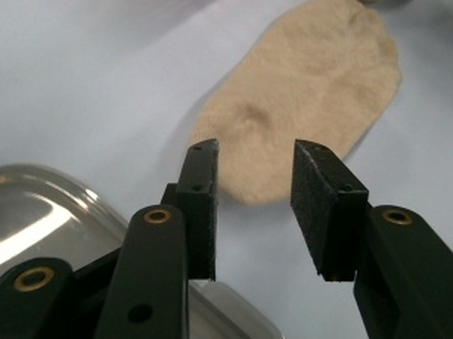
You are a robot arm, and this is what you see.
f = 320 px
### Tell me if the tan sock at 310,87 would slide into a 0.05 m opening without touching the sides. Return a boolean.
False

### Report the depth value at the tan sock at 310,87.
0.183 m

